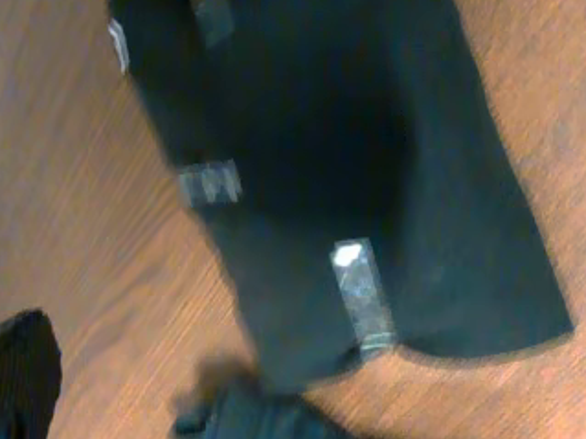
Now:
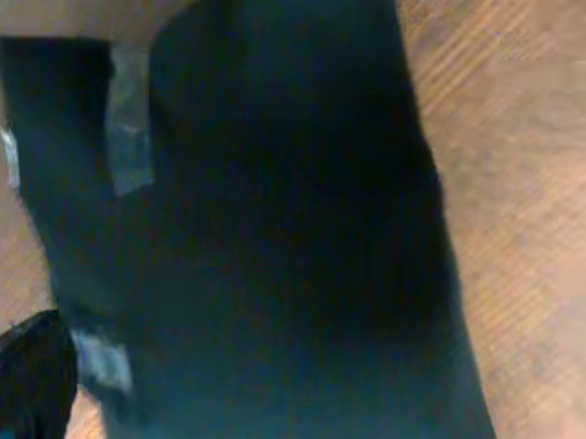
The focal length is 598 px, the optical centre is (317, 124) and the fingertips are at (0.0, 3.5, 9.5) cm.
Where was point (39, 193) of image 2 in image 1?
[144, 67]
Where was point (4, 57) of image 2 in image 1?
out of view
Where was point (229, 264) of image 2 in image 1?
[304, 81]
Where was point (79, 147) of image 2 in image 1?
[174, 26]
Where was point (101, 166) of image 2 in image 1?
[194, 36]
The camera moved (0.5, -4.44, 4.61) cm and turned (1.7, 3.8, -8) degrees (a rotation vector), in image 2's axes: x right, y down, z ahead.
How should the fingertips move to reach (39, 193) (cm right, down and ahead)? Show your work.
Match in image 1: (144, 67)
Lens distortion: small
Without the rotation = (144, 67) rotated by (-1.7, -3.8, 8) degrees = (109, 57)
Parallax in y = 57 − 193 = -136 px
Pixels from centre = 57 − 124 = -67 px
Depth = (focal length × move down − pixels from centre × move ahead) ÷ parallax = (598 × (-4.44) − (-67) × 4.61) ÷ (-136) = (-2655.12 − (-308.87)) ÷ (-136) = -2346.25 ÷ (-136) = 17.3 cm
Right of the camera = (x − centre x) × depth ÷ focal length = (39 − 317) × 17.3 ÷ 598 = -8.0 cm
Down from the camera = (y − centre y) × depth ÷ focal length = (193 − 124) × 17.3 ÷ 598 = 2.0 cm
From the fingertips = (right, down, depth) − fingertips = (-8.0, 2.0, 17.3) − (0.0, 3.5, 9.5) = (-8.0, -1.5, 7.8) cm
Between the fingers? no
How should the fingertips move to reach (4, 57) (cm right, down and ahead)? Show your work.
Match in image 1: out of view, so can't triangulate
Depth ≈ 17.0 cm
Right of the camera = (x − centre x) × depth ÷ focal length = (4 − 317) × 17.0 ÷ 598 = -8.9 cm
Down from the camera = (y − centre y) × depth ÷ focal length = (57 − 124) × 17.0 ÷ 598 = -1.9 cm
From the fingertips = (right, down, depth) − fingertips = (-8.9, -1.9, 17.0) − (0.0, 3.5, 9.5) = (-8.9, -5.4, 7.5) cm
Between the fingers? no
